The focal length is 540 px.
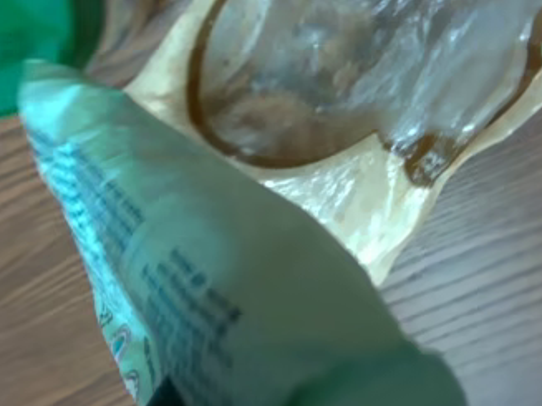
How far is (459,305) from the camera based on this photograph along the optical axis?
10.94 inches

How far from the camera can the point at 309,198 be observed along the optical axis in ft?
0.723

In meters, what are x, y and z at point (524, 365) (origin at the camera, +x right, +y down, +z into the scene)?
(0.136, 0.087, 0.293)

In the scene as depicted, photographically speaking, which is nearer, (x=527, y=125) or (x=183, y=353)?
(x=183, y=353)

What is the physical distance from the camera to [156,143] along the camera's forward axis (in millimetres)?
103

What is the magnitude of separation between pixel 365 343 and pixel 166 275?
0.099 feet

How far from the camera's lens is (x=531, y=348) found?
0.942 ft

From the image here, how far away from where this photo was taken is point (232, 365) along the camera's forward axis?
2.66 inches

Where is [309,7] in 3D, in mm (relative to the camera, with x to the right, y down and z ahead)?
(14, -74, 202)

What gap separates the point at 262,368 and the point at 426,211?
0.179 metres

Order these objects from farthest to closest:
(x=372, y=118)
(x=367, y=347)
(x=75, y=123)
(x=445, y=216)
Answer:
(x=445, y=216) > (x=372, y=118) > (x=75, y=123) > (x=367, y=347)

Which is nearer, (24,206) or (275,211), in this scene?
(275,211)

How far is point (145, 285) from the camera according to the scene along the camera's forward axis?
0.083 m

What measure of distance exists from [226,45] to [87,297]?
0.537 feet

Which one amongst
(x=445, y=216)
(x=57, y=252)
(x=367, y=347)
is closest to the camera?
(x=367, y=347)

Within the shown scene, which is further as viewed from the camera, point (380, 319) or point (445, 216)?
point (445, 216)

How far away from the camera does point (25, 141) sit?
0.830 feet

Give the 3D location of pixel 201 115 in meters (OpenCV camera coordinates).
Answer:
(-0.028, -0.036, 0.216)

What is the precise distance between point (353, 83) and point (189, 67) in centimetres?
6.6

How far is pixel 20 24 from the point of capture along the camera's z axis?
143 millimetres

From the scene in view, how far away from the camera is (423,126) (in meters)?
0.217

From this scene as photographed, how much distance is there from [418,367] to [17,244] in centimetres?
26.1

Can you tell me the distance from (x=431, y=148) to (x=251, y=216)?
154mm
